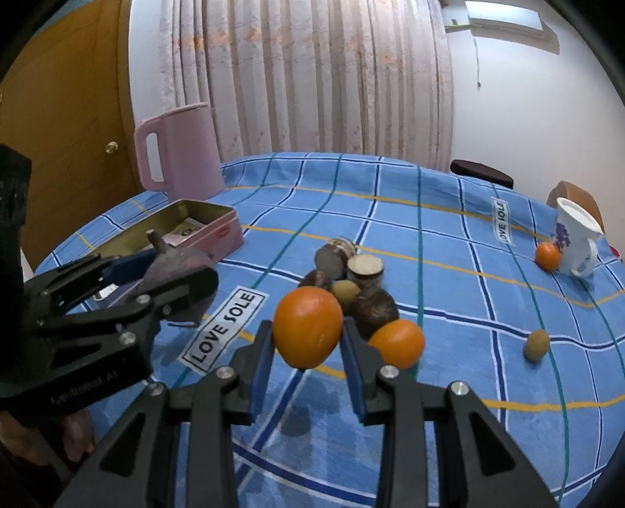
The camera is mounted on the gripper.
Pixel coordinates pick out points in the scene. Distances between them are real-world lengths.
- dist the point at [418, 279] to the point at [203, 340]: 0.209 metres
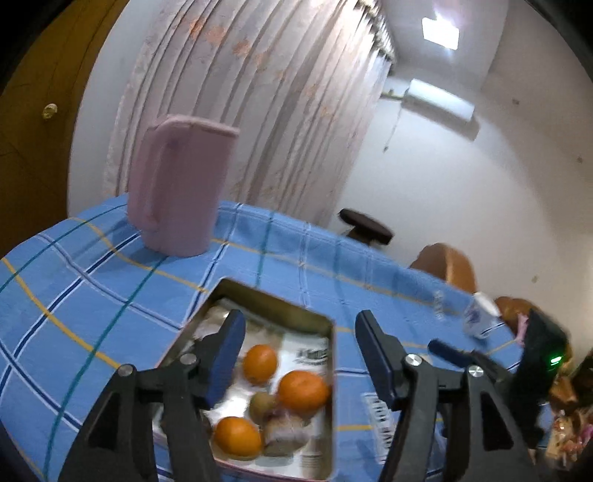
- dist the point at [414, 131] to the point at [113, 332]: 2.961 metres
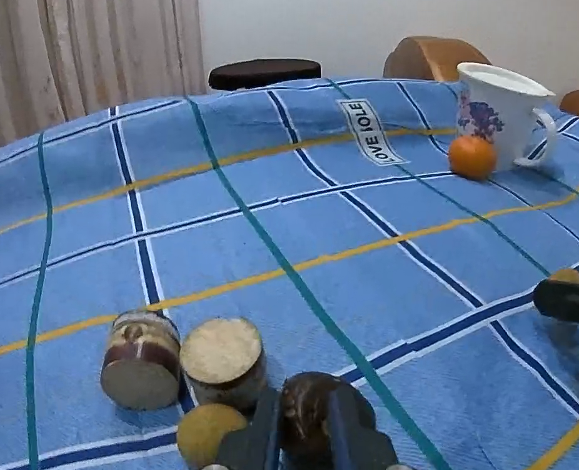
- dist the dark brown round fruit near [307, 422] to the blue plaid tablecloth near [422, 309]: 0.102 metres
